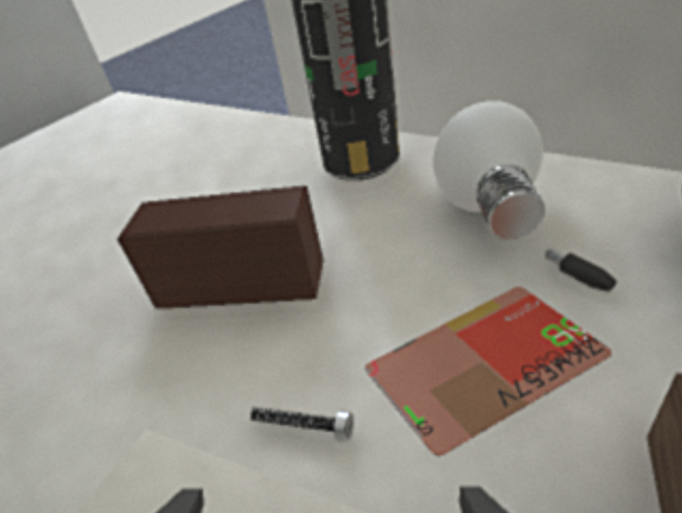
Distance from camera: which is greater, the plug seen at column 582, row 270 or the can seen at column 345, row 39?
Answer:
the can
Report the depth value at the bulb seen at column 492, row 167. I need it in millimeters.
Answer:
251 mm
the depth at the bolt seen at column 308, row 422, in millimeters?
Answer:
186 mm
please estimate depth for the card seen at column 484, row 368
I need it in millimeters.
Answer:
202 mm
